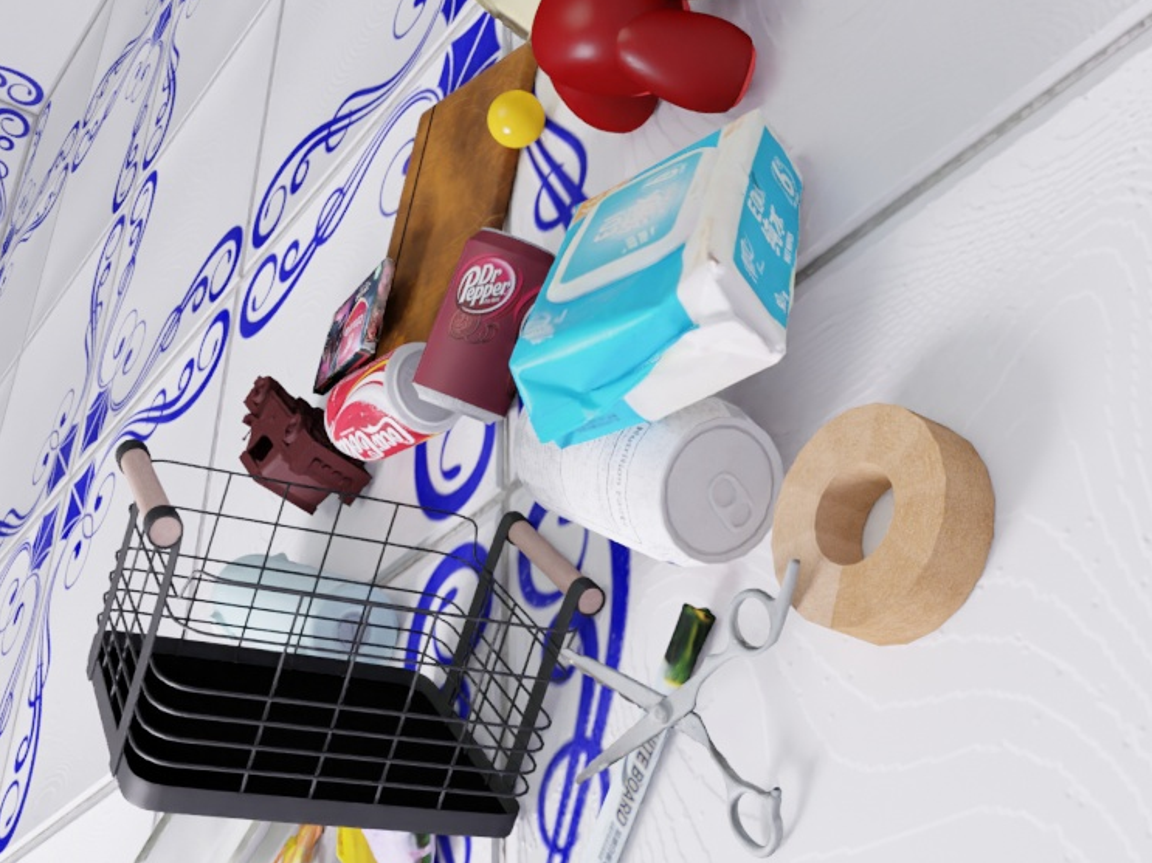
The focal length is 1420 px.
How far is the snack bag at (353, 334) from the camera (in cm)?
110.7
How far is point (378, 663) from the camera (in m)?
0.674
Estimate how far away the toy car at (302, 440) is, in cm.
108.9
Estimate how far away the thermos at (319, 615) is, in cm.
98.6
